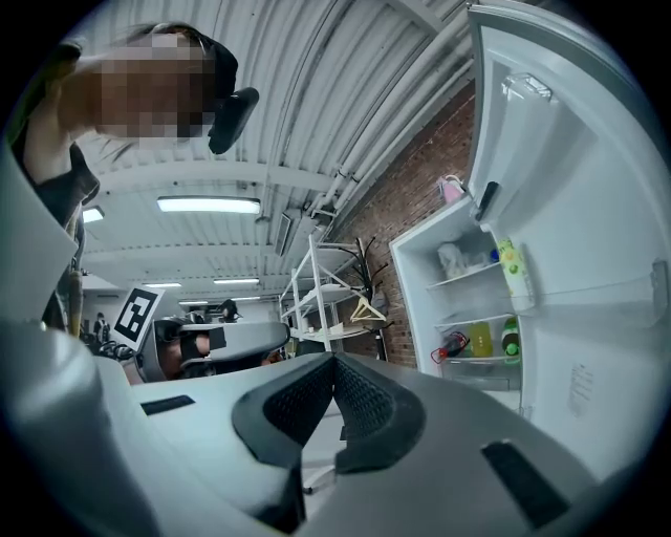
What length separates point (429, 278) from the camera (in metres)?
0.801

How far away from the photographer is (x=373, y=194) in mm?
1687

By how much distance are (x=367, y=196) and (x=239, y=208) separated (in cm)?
152.5

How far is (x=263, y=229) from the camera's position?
8.992ft

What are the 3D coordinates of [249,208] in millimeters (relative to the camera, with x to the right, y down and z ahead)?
(-1020, -756, 1647)

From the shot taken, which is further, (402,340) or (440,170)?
(402,340)

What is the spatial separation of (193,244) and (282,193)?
7.834 ft

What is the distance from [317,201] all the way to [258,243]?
72.37 inches

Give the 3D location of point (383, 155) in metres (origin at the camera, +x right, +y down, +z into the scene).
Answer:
(0.444, -1.099, 1.258)

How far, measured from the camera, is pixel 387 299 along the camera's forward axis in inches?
40.11

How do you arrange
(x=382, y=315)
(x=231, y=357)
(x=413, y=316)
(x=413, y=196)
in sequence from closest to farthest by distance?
1. (x=231, y=357)
2. (x=413, y=316)
3. (x=382, y=315)
4. (x=413, y=196)

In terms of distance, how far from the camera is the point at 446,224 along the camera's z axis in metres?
0.569

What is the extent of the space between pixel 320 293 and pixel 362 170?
50.75 inches

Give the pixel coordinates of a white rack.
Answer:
(320, 284)

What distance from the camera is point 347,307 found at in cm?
222.4

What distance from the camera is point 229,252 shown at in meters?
3.103

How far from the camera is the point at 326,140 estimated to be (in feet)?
4.698

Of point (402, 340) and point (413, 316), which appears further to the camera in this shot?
point (402, 340)
